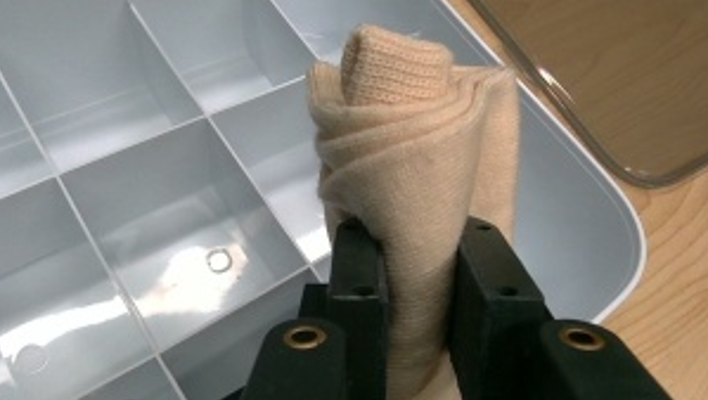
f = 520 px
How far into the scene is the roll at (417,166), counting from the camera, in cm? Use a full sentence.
The roll at (417,166) appears at a camera distance of 8.3 cm.
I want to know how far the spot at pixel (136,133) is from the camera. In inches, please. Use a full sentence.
The z-distance from the camera to the spot at pixel (136,133) is 10.8 in.
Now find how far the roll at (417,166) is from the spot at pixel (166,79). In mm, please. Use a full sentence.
The spot at pixel (166,79) and the roll at (417,166) are 195 mm apart.
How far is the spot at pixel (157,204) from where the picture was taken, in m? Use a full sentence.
From the lens, the spot at pixel (157,204) is about 0.248 m away.
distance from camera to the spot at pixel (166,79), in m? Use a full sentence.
Measured from the camera, the spot at pixel (166,79) is 0.243 m away.
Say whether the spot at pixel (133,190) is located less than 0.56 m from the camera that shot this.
yes
